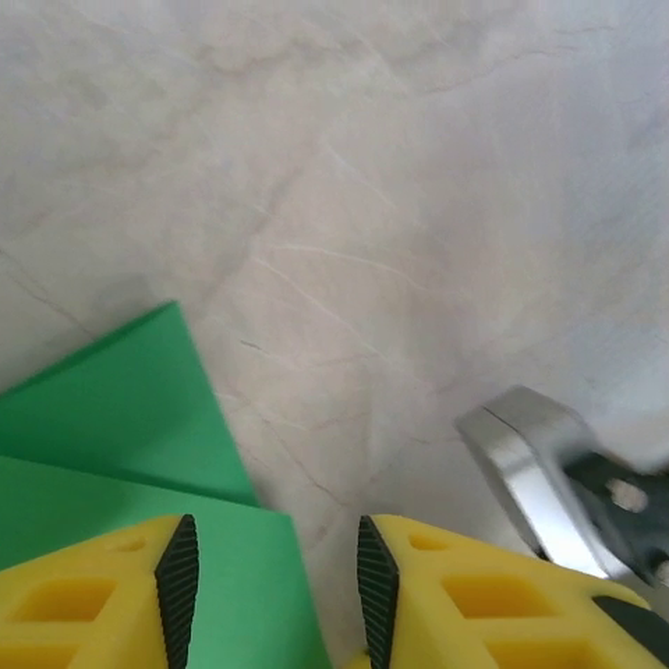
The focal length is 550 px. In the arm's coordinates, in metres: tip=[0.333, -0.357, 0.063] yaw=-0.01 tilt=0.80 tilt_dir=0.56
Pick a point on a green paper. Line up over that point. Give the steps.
Green paper: pixel (127, 410)
Going straight down, the gripper lands at: (163, 489)
Error right in the image ≈ -0.008 m
Error up in the image ≈ 0.018 m
Image right, in the arm's axes = (cos(yaw), sin(yaw)) = (cos(-0.01), sin(-0.01)) = (1.000, -0.010)
Image up, in the arm's axes = (-sin(yaw), cos(yaw)) = (0.010, 1.000)
Move = error right * image right + error up * image up = -0.008 * (1.000, -0.010) + 0.018 * (0.010, 1.000) = (-0.008, 0.018) m
Goal = tip + move = (0.333, -0.357) + (-0.008, 0.018) = (0.325, -0.339) m
Distance to move = sqrt((-0.008)^2 + 0.018^2) = 0.01970 m
Lined up before moving (within 0.02 m)? 0.01970 < 0.02, so yes
